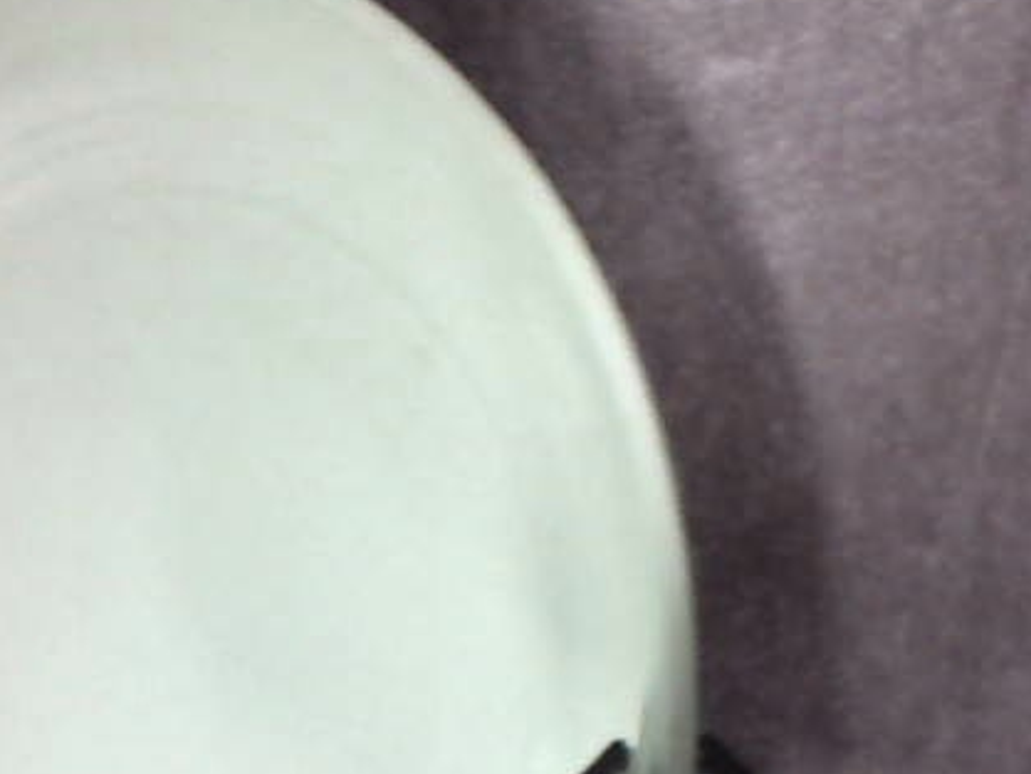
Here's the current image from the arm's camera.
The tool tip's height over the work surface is 0.02 m.
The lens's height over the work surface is 0.14 m.
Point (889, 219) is 0.00 m above the work surface.
